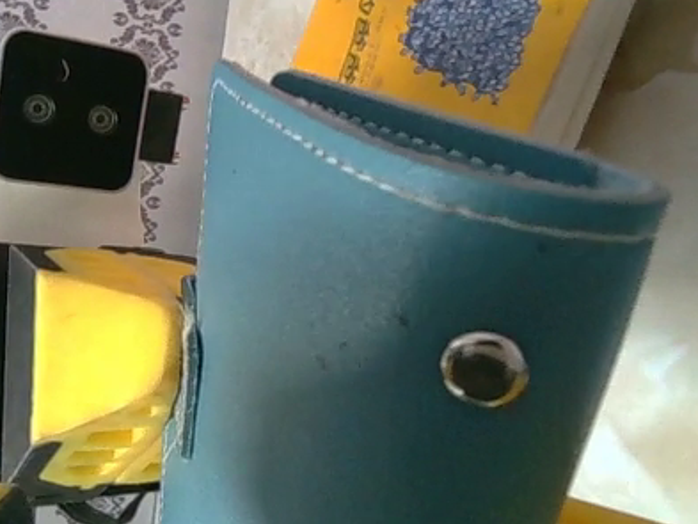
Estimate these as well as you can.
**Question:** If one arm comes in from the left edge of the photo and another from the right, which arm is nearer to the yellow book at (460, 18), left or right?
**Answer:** Right.

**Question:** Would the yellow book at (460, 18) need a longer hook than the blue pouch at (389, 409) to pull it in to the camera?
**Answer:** Yes.

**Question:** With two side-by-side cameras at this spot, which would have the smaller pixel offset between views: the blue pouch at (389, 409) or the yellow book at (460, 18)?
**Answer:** The yellow book.

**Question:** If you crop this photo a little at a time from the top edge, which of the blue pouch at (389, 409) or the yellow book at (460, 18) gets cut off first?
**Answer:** The yellow book.

